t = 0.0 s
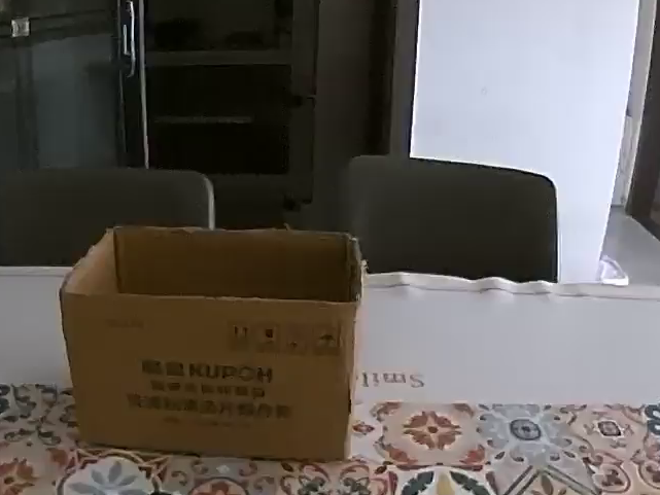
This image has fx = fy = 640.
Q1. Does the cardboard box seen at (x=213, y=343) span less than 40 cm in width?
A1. yes

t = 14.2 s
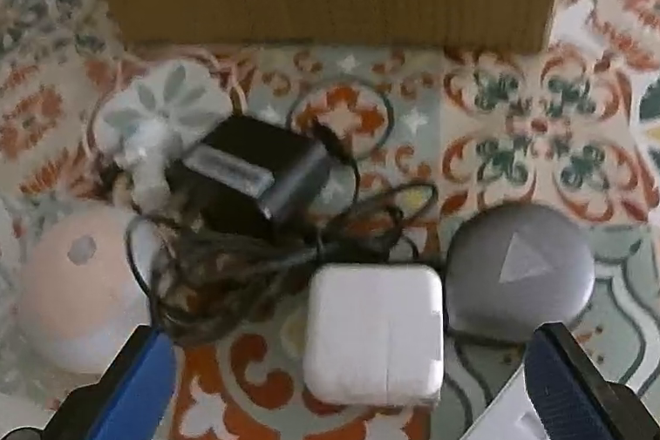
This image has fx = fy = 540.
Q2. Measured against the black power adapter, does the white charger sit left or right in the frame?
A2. right

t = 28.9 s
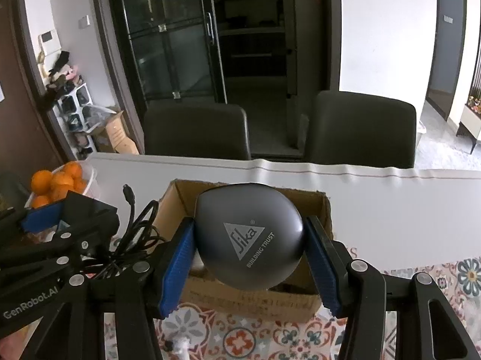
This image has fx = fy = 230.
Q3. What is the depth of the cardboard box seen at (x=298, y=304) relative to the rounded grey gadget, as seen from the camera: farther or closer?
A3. farther

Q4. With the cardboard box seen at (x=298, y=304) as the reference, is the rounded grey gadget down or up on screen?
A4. up

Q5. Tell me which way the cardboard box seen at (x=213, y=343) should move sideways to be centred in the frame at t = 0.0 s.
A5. right

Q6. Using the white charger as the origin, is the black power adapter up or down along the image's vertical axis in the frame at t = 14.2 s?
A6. up

